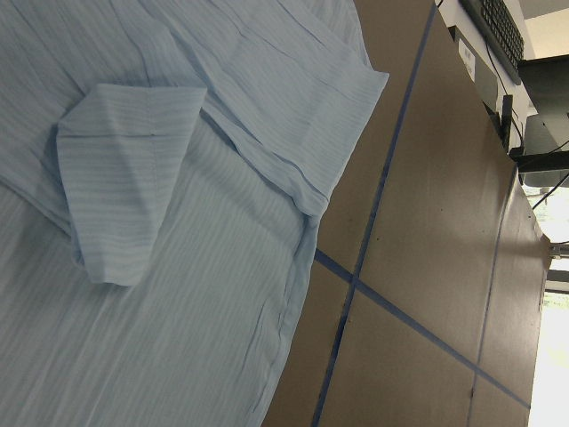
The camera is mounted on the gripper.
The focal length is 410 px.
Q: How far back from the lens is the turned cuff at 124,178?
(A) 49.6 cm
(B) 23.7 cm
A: B
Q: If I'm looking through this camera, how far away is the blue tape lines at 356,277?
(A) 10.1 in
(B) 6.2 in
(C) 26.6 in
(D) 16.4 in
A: D
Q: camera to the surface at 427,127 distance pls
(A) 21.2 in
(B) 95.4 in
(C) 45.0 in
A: A
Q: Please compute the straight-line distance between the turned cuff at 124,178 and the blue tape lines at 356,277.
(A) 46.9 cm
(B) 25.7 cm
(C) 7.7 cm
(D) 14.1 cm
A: B
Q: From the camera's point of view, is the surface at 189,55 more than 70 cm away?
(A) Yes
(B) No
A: B
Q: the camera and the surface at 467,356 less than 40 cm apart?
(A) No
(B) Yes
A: A
